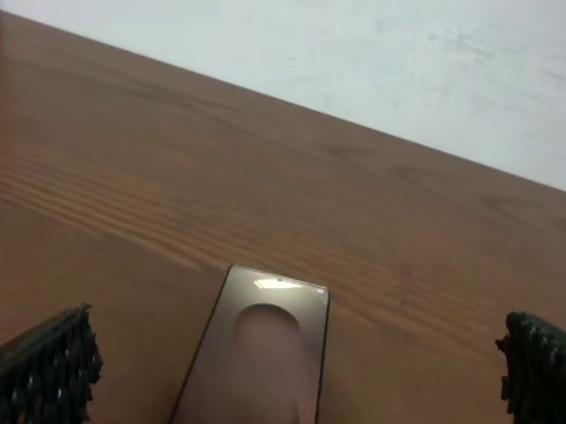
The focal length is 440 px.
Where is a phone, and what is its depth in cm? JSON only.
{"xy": [255, 374], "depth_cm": 26.5}
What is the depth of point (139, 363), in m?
0.252
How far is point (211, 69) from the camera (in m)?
0.610
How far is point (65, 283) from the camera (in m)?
0.282
